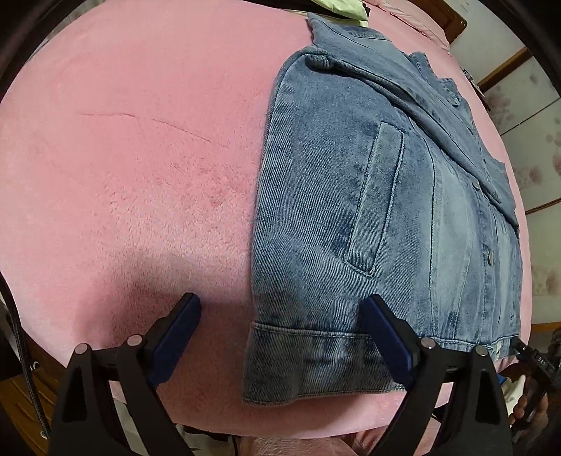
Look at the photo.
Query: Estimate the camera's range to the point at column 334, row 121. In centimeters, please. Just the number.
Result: 12.4
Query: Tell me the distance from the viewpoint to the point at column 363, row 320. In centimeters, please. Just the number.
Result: 10.2
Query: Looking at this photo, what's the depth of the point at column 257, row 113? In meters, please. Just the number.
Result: 0.126
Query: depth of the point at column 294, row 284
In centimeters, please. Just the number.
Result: 9.8
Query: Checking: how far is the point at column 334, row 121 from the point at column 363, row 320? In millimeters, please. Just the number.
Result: 122
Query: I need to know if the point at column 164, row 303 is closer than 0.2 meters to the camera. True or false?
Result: True.
